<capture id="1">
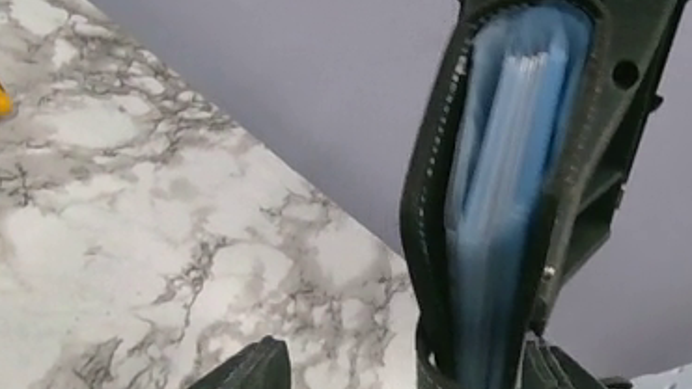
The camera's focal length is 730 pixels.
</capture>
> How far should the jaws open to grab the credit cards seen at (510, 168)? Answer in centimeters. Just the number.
1.9
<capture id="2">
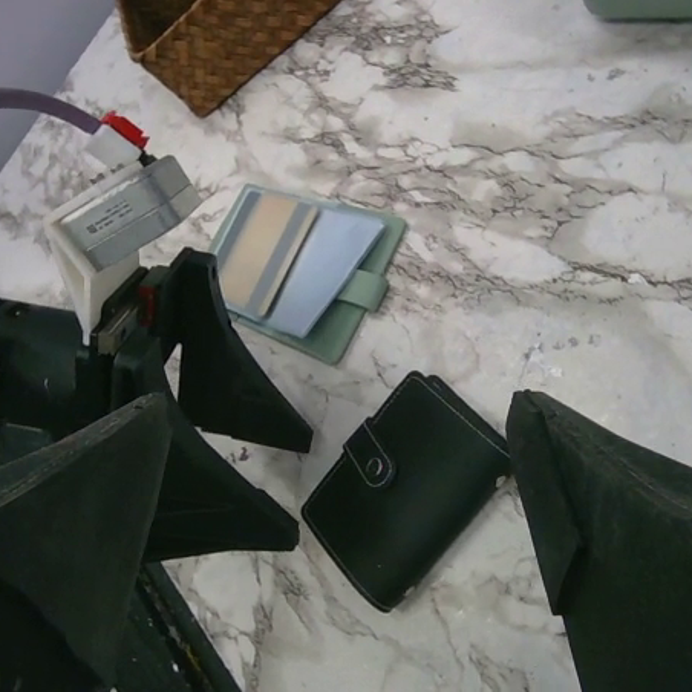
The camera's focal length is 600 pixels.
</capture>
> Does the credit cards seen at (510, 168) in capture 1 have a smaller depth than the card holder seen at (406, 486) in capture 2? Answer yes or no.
Yes.
